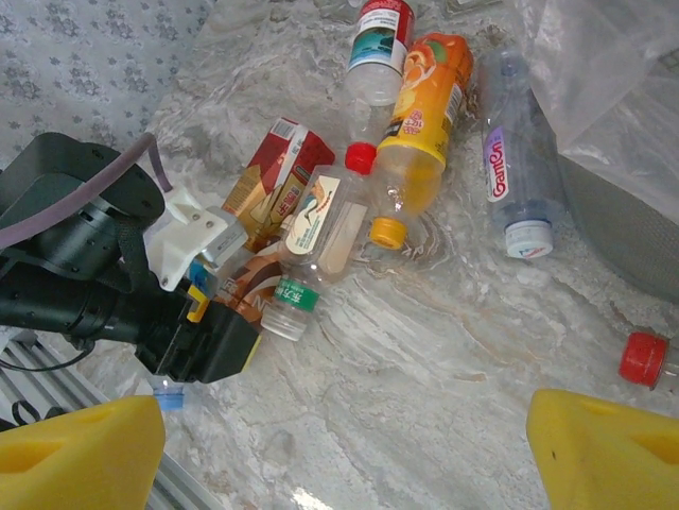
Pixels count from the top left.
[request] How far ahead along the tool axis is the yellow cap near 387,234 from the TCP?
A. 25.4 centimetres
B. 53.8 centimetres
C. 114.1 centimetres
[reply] A
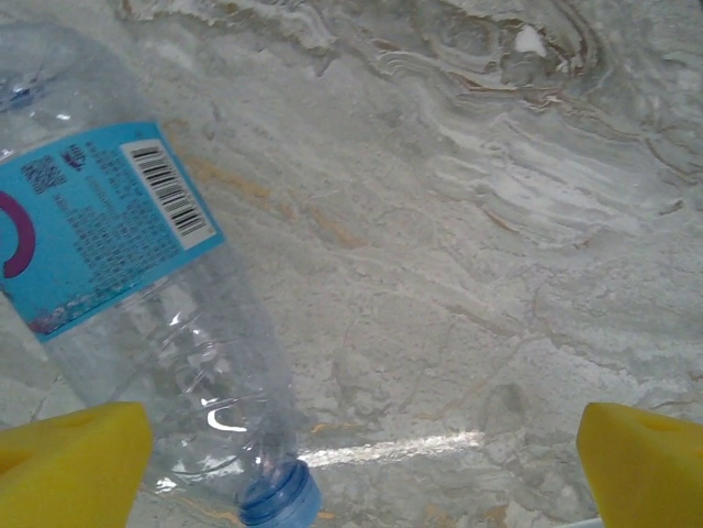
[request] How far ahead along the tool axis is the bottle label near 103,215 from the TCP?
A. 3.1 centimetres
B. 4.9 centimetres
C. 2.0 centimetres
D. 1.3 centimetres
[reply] B
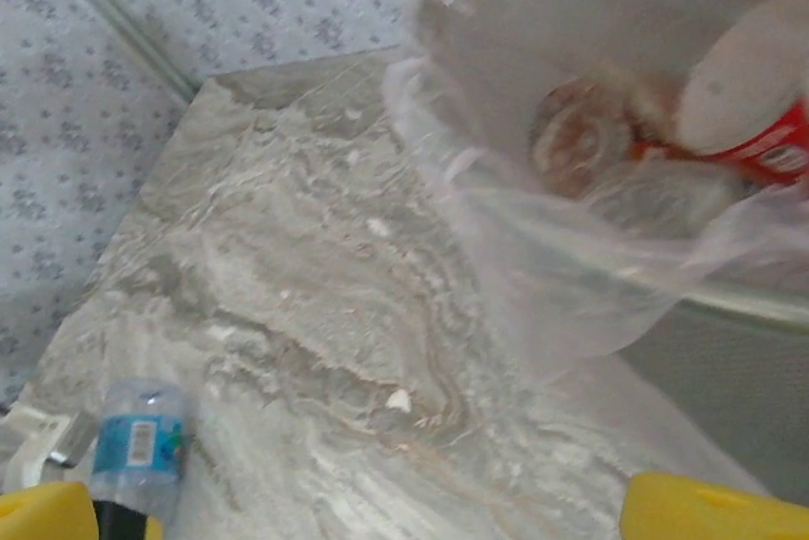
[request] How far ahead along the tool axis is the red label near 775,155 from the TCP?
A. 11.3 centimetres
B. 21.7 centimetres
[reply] A
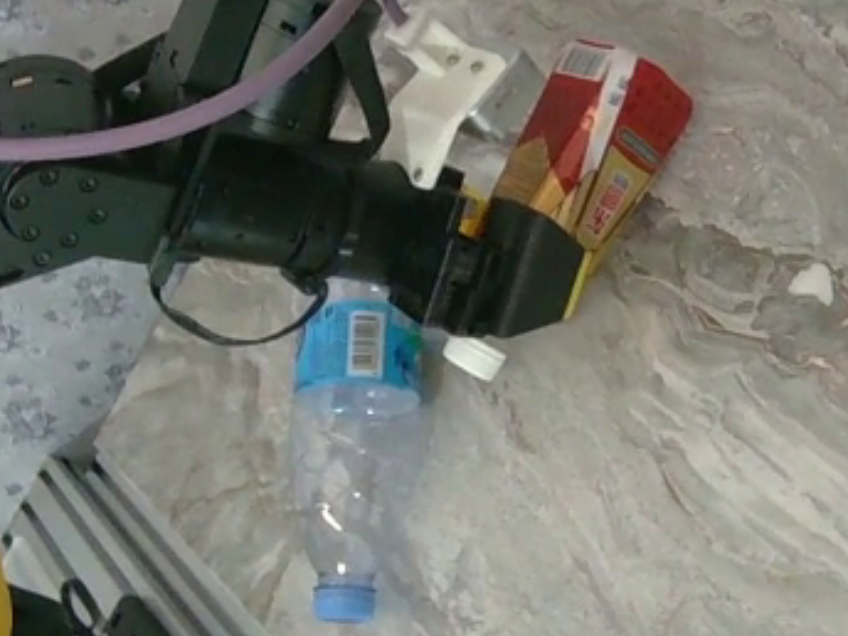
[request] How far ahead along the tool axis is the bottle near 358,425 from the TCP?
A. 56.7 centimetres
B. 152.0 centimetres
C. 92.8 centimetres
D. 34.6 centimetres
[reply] D
